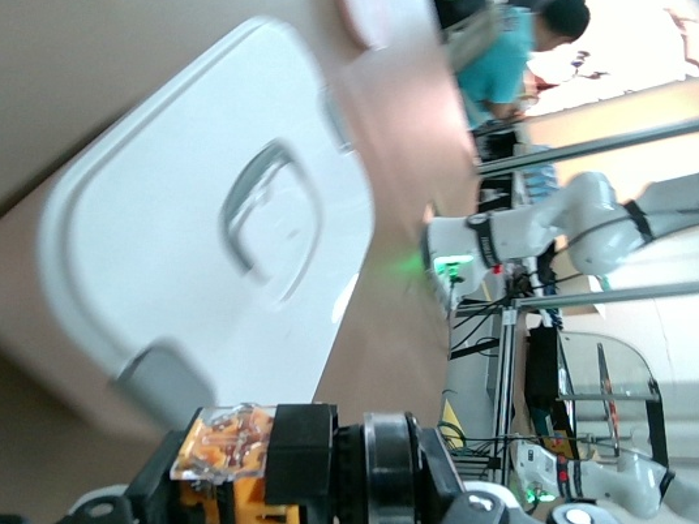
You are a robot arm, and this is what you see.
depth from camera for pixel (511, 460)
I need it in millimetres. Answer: 1629 millimetres
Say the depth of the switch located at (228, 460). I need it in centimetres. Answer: 13.2 centimetres
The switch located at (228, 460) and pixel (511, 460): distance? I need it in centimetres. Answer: 170.0 centimetres
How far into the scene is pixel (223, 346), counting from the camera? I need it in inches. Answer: 12.4 inches
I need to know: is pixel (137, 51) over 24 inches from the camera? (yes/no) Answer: no
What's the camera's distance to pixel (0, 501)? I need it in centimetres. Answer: 33.0 centimetres
